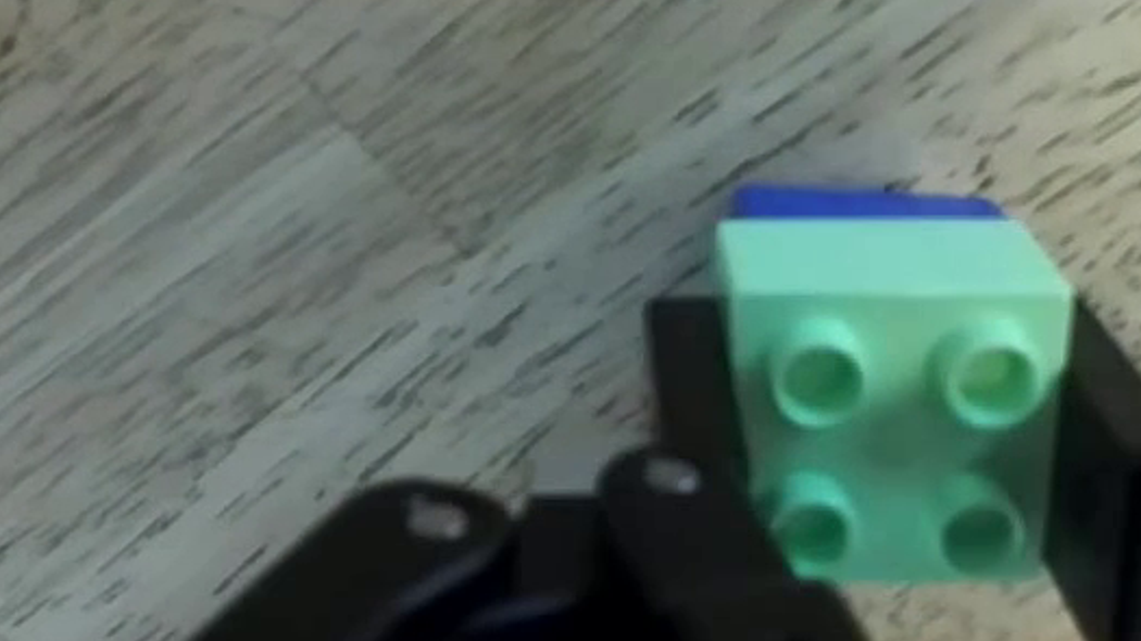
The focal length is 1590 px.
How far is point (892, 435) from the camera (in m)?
0.15
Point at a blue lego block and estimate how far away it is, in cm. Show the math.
Pixel: (868, 203)
Opposite edges: (731, 202), (994, 202)
Size in pixels = 994 - 731 = 263 px
Real size ≈ 3.0 cm
Distance from the camera = focal length · real size / size in pixels = 1590 · 3.0 / 263 = 18.1 cm
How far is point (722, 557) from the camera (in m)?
0.11
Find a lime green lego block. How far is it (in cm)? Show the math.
Pixel: (903, 403)
Opposite edges: (735, 384), (1061, 384)
Size in pixels = 1061 - 735 = 326 px
Real size ≈ 3.1 cm
Distance from the camera = focal length · real size / size in pixels = 1590 · 3.1 / 326 = 15.1 cm
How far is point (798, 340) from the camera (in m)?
0.15
